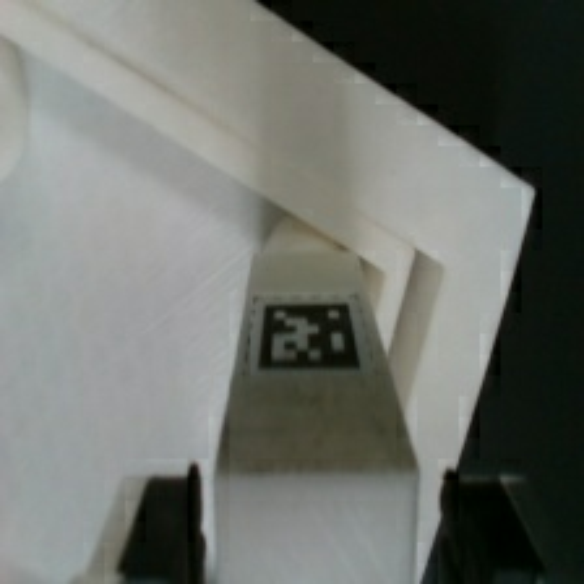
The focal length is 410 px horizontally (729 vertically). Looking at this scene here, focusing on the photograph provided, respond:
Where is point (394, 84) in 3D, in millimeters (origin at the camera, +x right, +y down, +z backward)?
(33, -38, -139)

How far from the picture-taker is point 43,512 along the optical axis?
0.542 feet

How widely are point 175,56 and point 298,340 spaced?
0.057 metres

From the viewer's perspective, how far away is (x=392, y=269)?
0.401 feet

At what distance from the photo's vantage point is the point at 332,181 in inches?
4.62

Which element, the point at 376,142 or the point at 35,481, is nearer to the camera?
the point at 376,142

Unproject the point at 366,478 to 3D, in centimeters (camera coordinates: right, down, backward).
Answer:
(1.0, 1.6, -6.1)

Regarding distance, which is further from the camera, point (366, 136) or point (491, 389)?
point (491, 389)

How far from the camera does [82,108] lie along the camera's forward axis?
138mm

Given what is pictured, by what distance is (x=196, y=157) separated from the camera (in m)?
0.141

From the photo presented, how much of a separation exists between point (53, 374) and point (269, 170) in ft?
0.324

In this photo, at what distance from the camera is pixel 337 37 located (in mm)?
136

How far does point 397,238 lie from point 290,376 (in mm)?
53

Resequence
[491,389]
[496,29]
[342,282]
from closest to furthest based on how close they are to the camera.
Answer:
[342,282] < [496,29] < [491,389]

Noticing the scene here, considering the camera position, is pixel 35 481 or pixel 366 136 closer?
pixel 366 136

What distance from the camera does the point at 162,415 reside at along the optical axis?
0.520 feet

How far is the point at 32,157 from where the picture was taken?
0.460 feet

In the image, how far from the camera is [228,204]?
144 mm

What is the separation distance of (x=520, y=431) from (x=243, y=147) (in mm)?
125

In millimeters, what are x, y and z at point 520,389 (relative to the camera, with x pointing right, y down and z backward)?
(86, 22, -159)

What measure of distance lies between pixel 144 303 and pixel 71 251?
27 mm

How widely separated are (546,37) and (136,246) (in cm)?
14.5

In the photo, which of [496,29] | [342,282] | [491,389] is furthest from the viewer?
[491,389]
